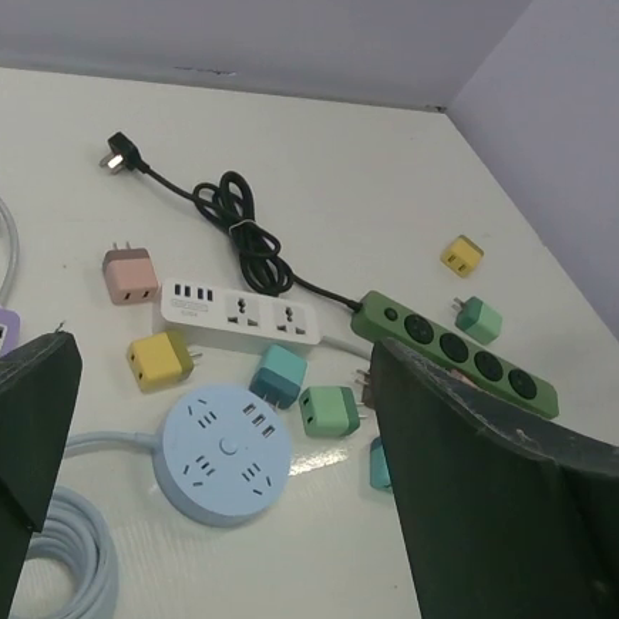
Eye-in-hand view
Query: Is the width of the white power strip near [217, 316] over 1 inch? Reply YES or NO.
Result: YES
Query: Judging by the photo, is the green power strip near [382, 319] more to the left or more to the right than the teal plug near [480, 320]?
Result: left
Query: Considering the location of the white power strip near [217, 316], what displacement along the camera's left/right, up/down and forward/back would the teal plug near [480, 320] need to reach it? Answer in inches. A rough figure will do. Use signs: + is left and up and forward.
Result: +12, +1, -6
